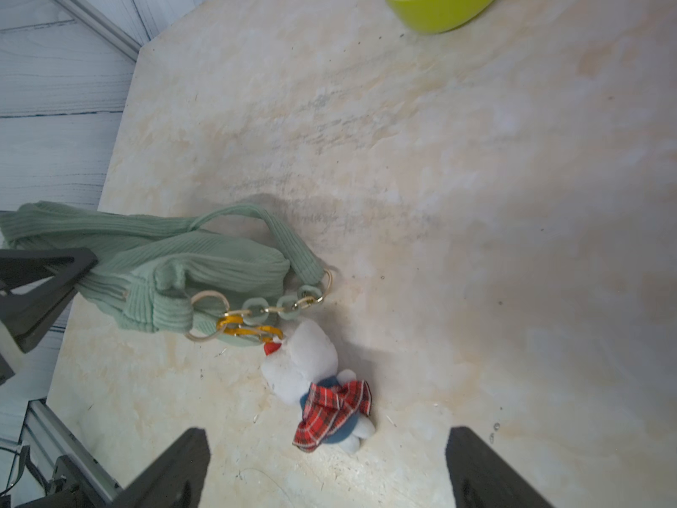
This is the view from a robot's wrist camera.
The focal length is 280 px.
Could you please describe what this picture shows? A soft green ribbed bag with a chain and a white plush charm in red plaid clothing is gripped at its left end by a dark gripper, over a beige mottled tabletop with part of a lime-green object at the top edge.
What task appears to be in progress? Lifting or moving a fabric bag
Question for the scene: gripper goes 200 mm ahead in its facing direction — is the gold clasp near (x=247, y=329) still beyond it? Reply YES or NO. NO
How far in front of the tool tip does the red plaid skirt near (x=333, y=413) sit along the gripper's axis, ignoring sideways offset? about 65 mm
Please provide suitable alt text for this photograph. A robotic gripper holds a green ribbed fabric pouch with a plush charm attached above a pale, marbled surface.
